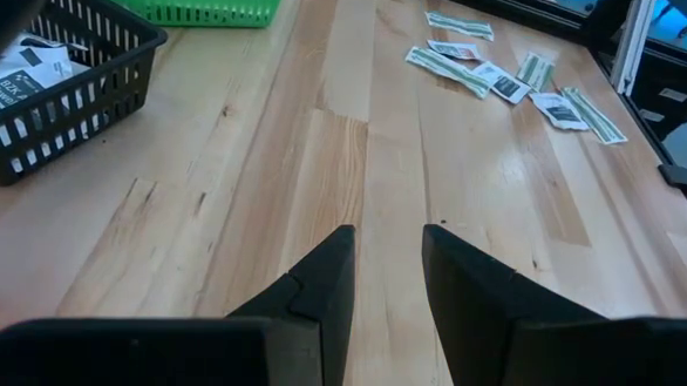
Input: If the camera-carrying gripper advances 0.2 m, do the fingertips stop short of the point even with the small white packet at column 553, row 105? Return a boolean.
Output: True
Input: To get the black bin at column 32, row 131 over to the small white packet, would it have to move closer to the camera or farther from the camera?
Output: farther
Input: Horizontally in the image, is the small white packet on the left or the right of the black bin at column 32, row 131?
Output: right
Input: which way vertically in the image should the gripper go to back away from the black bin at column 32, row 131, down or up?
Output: down
